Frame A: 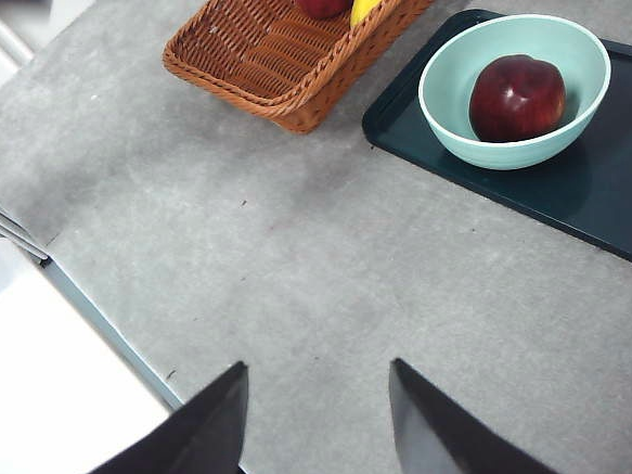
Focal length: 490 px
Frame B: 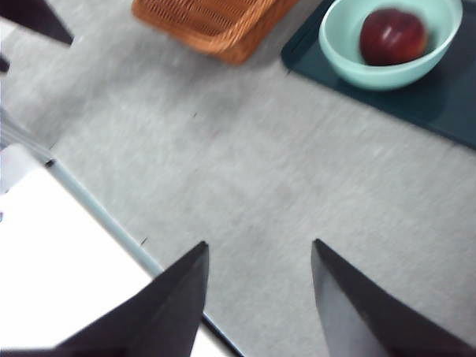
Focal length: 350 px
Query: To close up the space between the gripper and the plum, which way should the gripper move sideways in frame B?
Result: right
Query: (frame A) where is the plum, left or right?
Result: right
